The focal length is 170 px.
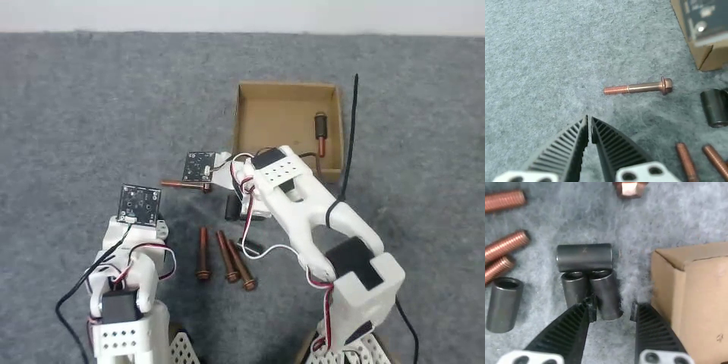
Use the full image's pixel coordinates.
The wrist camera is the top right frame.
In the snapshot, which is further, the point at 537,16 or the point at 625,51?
the point at 537,16

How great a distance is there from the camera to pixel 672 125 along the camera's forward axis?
0.531 ft

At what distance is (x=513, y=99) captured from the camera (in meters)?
0.206

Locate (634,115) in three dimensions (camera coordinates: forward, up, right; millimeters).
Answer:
(172, -23, 28)

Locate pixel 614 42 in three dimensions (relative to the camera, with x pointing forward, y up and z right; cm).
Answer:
(21.7, 6.4, 1.1)

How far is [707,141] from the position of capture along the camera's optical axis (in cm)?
15.1

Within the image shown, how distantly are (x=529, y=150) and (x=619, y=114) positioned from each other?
99 millimetres

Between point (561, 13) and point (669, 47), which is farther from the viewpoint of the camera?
point (561, 13)

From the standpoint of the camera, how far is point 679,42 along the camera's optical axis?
0.650ft

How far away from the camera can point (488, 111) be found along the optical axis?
206mm

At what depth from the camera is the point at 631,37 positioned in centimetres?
21.4

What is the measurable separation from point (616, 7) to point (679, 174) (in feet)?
0.714

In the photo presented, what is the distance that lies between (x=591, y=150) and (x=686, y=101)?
10.4cm

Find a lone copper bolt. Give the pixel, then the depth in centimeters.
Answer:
[636,88], 17.9 centimeters

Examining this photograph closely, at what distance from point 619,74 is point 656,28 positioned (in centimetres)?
7.6

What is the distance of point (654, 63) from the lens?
0.634 ft

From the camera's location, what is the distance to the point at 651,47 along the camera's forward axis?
20.3 centimetres
